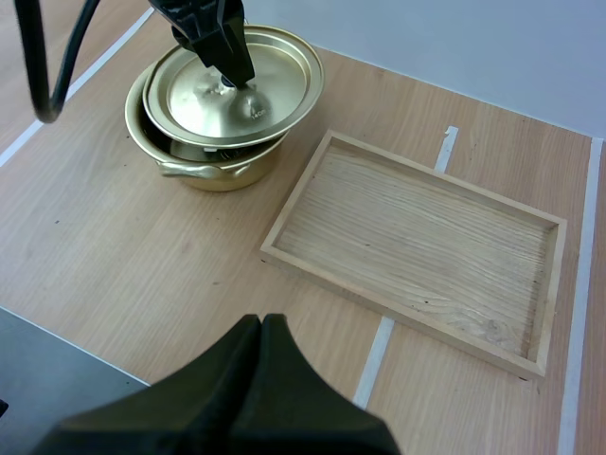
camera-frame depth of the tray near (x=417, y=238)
364 millimetres

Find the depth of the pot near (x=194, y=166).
308 millimetres

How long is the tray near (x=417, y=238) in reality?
260 millimetres

